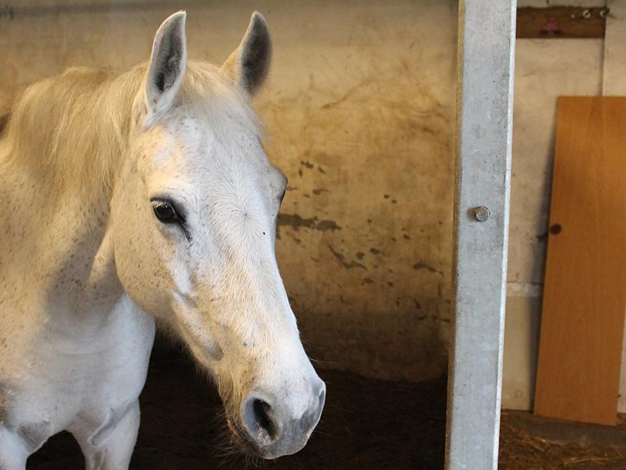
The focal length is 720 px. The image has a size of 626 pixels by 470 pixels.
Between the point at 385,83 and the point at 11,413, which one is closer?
the point at 11,413

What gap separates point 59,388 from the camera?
6.63 ft

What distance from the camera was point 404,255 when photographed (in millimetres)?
4430

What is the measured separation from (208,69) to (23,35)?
3.64 metres

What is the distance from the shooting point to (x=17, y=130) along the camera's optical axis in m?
2.05

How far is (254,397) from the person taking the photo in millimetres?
1392

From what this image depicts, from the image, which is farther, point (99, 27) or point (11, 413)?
point (99, 27)

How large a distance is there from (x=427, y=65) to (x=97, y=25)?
7.00ft

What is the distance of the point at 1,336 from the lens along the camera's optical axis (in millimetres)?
1999

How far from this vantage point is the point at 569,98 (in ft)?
13.1

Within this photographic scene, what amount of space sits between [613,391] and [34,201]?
3327 mm

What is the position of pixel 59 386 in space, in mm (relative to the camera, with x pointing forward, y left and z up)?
(2016, 720, -431)

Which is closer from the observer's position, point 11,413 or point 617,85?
point 11,413

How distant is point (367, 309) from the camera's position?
4531mm

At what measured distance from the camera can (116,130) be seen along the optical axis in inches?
67.0

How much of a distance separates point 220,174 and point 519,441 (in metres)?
2.96

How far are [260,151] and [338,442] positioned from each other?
244cm

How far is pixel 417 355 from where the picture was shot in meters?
4.47

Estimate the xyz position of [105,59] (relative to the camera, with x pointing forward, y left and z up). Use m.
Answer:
(4.67, 1.35, 1.14)

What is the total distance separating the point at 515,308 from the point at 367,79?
1.60 meters

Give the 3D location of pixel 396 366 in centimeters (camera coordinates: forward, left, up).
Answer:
(451, -52, -82)
